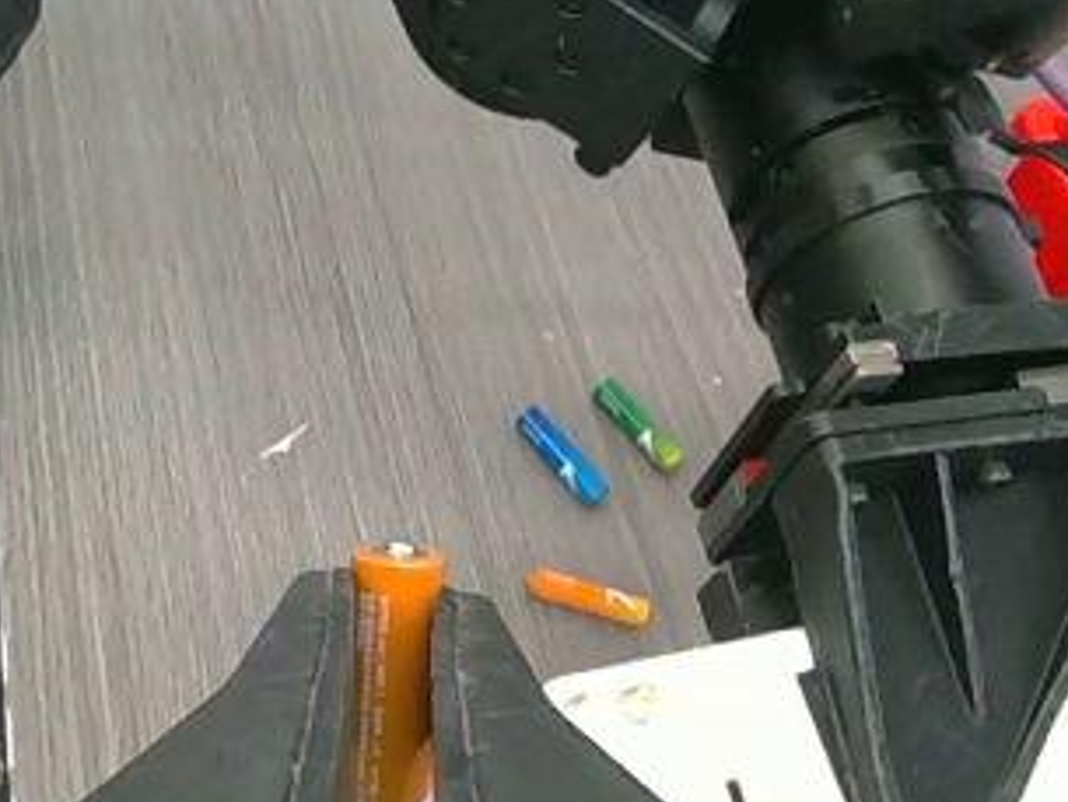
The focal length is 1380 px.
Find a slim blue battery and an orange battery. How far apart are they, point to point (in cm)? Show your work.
Slim blue battery: at (541, 432), depth ≈ 50.6 cm
Orange battery: at (400, 579), depth ≈ 13.2 cm
Gap in the image plane ≈ 5.0 cm
Depth gap = 50.6 - 13.2 = 37.4 cm
Distance = √(gap in the image plane² + depth gap²) = √(5.0² + 37.4²) = 37.7 cm
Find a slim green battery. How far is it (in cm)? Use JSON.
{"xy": [611, 397], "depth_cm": 52.7}
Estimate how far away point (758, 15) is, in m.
0.283
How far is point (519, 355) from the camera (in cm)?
53.6
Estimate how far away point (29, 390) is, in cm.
46.5
